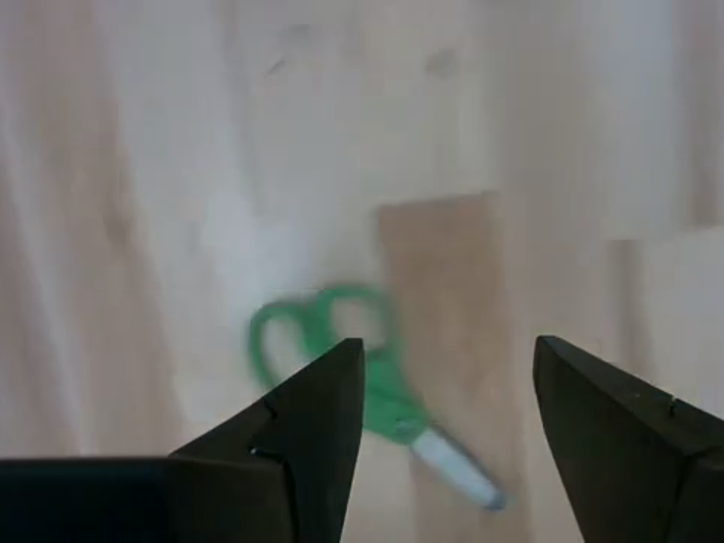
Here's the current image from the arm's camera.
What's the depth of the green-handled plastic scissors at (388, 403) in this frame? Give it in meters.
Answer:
Roughly 0.193 meters.
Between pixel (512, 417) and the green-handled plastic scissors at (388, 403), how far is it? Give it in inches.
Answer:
Roughly 2.0 inches.
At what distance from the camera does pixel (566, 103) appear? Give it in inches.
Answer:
Roughly 7.0 inches.
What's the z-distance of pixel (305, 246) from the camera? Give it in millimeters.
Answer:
Roughly 194 millimeters.
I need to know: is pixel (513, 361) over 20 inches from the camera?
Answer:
No.
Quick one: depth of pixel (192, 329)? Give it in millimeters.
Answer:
Roughly 201 millimeters.
